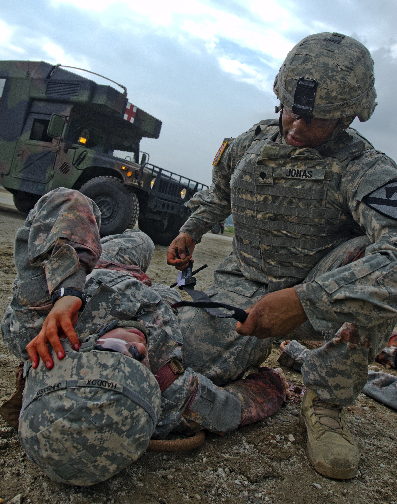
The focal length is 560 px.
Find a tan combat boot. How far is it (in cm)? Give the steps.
Location: (328, 438)
Opposite edges: (307, 388), (345, 478)
Size in the image = √((345 - 307)² + (478 - 388)²) = 98 px
Actual size ≈ 20.9 cm
Depth = focal length × actual size / size in the image = 560 × 20.9 / 98 = 119.4 cm
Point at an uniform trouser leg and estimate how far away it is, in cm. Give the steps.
Location: (221, 333)
Opposite edges: (213, 382), (232, 257)
Size in the image = √((232 - 213)² + (382 - 257)²) = 126 px
Actual size ≈ 31.8 cm
Depth = focal length × actual size / size in the image = 560 × 31.8 / 126 = 141.3 cm
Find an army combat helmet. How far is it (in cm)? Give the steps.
Location: (87, 414)
Opposite edges: (28, 456), (150, 371)
Size in the image = √((150 - 28)² + (456 - 371)²) = 149 px
Actual size ≈ 25.7 cm
Depth = focal length × actual size / size in the image = 560 × 25.7 / 149 = 96.6 cm
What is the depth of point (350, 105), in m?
1.343
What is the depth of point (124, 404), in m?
0.971
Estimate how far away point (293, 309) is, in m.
1.137
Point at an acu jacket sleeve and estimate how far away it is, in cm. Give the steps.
Location: (218, 191)
Opposite edges: (193, 240), (255, 124)
Size in the image = √((255 - 193)² + (240 - 124)²) = 132 px
Actual size ≈ 40.3 cm
Depth = focal length × actual size / size in the image = 560 × 40.3 / 132 = 171.0 cm
